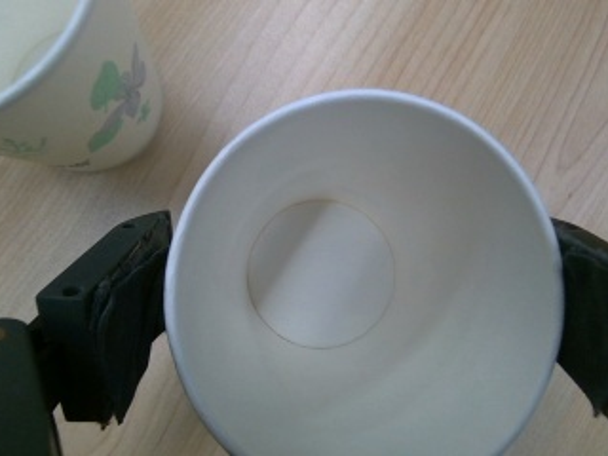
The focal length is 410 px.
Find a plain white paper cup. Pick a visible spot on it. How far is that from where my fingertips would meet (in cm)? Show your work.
Where the fingertips would meet: pixel (333, 255), depth ≈ 11.4 cm
Plain white paper cup: pixel (426, 190), depth ≈ 10.0 cm
Forward = object depth - fingertip depth = 10.0 - 11.4 = -1.4 cm
Right of the fingertips ≈ 2.2 cm
Down from the fingertips ≈ -1.6 cm
Total distance = sqrt(forward^2 + right^2 + down^2) = sqrt((-1.4)^2 + 2.2^2 + (-1.6)^2) = 3.1 cm
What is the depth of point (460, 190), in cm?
9.1
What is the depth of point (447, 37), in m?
0.161
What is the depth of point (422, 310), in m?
0.114
